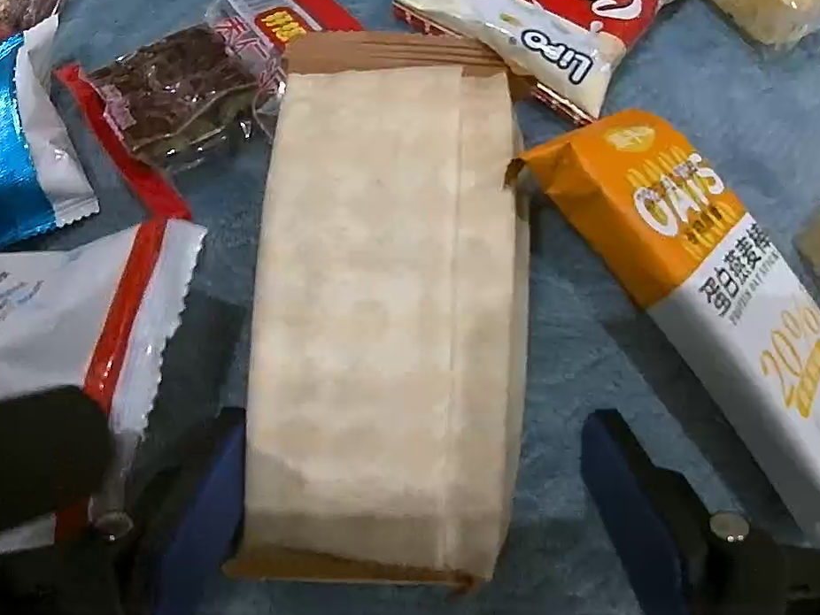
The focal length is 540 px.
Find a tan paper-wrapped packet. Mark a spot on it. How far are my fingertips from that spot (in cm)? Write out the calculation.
Where the fingertips would meet: pixel (423, 422), depth ≈ 12.9 cm
Tan paper-wrapped packet: pixel (388, 283), depth ≈ 10.9 cm
Ahead = object depth - fingertip depth = 10.9 - 12.9 = -2.0 cm
Right of the fingertips ≈ -0.7 cm
Down from the fingertips ≈ -3.4 cm
Distance = sqrt(ahead^2 + right^2 + down^2) = sqrt((-2.0)^2 + (-0.7)^2 + (-3.4)^2) = 4.0 cm
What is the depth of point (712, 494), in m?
0.11
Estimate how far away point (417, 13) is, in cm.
14.5
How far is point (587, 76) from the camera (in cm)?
13.2
